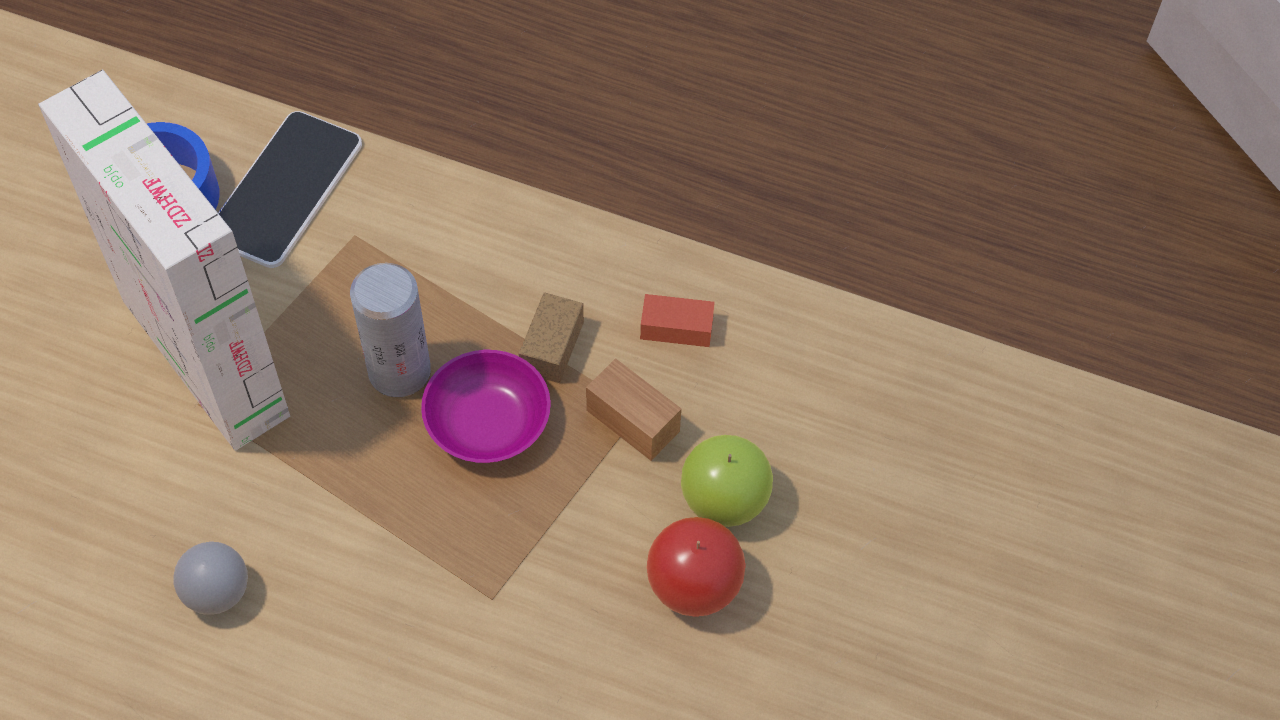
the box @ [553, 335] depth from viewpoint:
5.1ft
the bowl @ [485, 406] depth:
5.1ft
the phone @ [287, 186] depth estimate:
5.4ft
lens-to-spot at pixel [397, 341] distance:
4.8ft
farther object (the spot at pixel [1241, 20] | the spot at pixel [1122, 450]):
the spot at pixel [1241, 20]
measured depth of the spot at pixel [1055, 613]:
4.8ft
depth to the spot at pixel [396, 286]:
4.7ft
